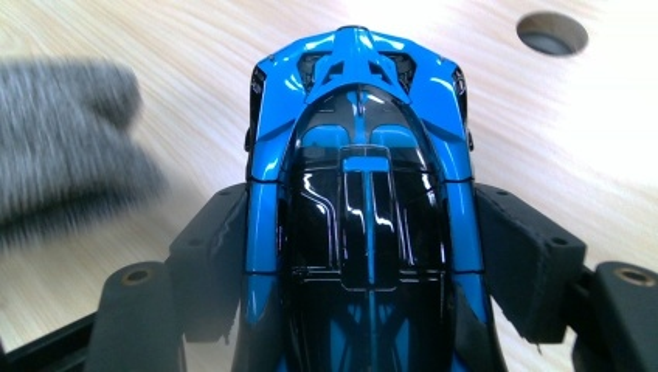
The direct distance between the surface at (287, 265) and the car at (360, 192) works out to 1.0 inches.
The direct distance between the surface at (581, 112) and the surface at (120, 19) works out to 14.3 inches.
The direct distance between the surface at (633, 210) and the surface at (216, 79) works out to 10.8 inches.
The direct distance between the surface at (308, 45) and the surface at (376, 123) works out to 1.2 inches.
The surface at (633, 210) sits 7.3 inches from the camera.
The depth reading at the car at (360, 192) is 3.1 inches.
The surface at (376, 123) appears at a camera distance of 3.4 inches.
